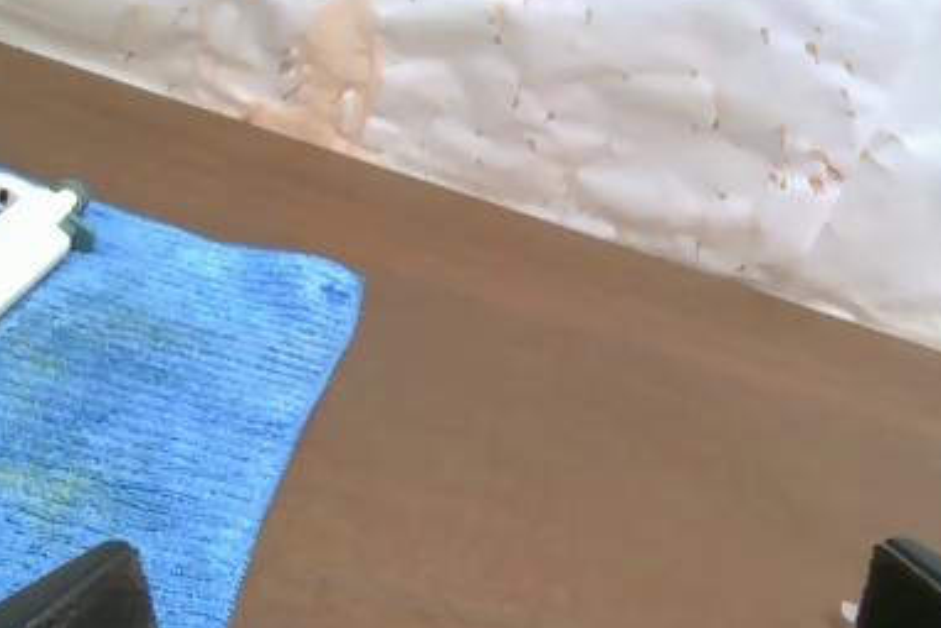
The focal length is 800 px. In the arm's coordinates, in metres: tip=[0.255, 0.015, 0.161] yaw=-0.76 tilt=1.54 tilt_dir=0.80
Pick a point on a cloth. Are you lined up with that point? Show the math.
Cloth: pixel (104, 426)
Where the gripper would land if lowered vertically: below the picture
Gap right in the picture ≈ -0.115 m
Gap up in the picture ≈ 0.170 m
Picture right, in the arm's axes = (cos(yaw), sin(yaw)) = (cos(-0.76), sin(-0.76)) = (0.725, -0.689)
Picture up, in the arm's axes = (-sin(yaw), cos(yaw)) = (0.689, 0.725)
Move = gap right × picture right + gap up × picture up = -0.115 × (0.725, -0.689) + 0.170 × (0.689, 0.725) = (0.034, 0.202) m
New position = tip + move = (0.255, 0.015) + (0.034, 0.202) = (0.289, 0.217) m
Length of the move = √(0.034² + 0.202²) = 0.205 m
Lined up (within 0.02 m)? 0.205 ≥ 0.02, so no
